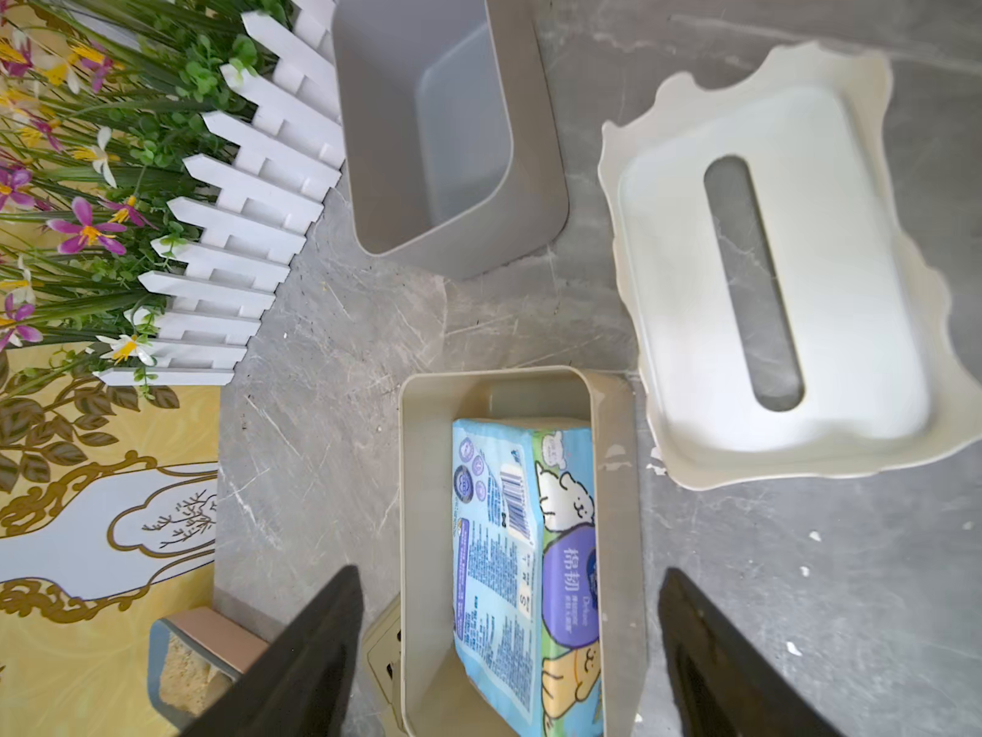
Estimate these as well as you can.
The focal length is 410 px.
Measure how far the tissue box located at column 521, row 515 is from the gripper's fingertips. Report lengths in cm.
11.3

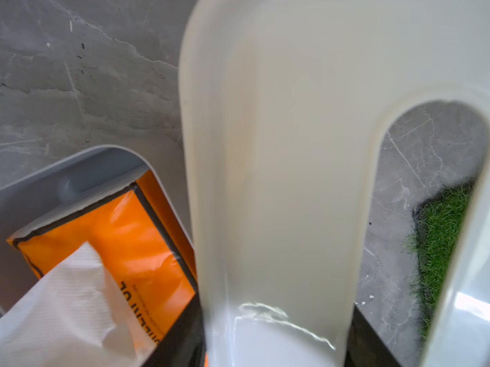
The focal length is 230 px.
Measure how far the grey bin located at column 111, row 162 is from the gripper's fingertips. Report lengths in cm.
19.5

